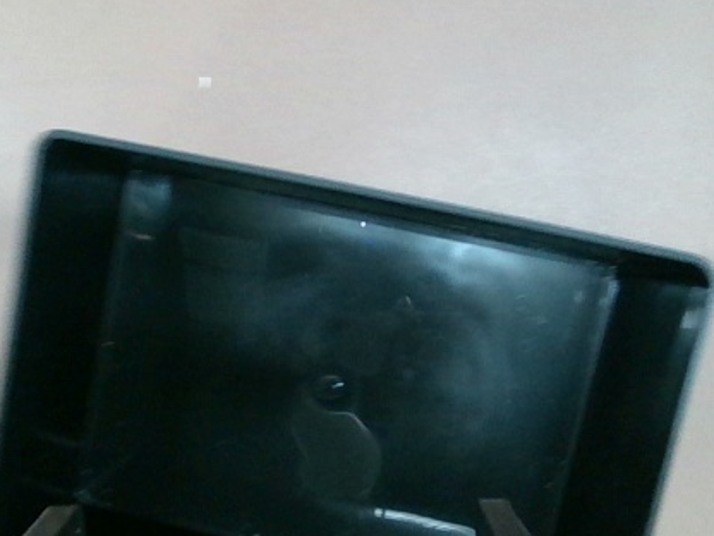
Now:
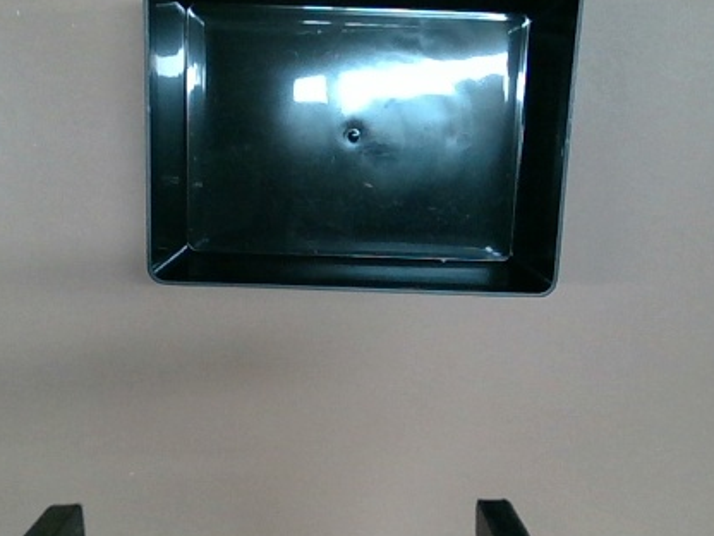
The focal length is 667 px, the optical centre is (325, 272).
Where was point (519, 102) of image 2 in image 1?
[583, 380]
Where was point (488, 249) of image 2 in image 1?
out of view
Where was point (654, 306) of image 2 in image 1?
out of view
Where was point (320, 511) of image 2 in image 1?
out of view
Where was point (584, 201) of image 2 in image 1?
out of view
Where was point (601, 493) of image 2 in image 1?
out of view
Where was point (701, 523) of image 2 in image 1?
out of view
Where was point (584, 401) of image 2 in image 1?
out of view
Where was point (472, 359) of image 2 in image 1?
out of view
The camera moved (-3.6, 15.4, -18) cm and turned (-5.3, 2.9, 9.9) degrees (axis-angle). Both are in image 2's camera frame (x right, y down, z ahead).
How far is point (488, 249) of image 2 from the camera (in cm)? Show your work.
Same point in image 1: out of view, so can't triangulate
Depth by eye ~ 61.0 cm
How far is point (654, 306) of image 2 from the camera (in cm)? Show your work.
Same point in image 1: out of view, so can't triangulate
Depth by eye ~ 61.7 cm
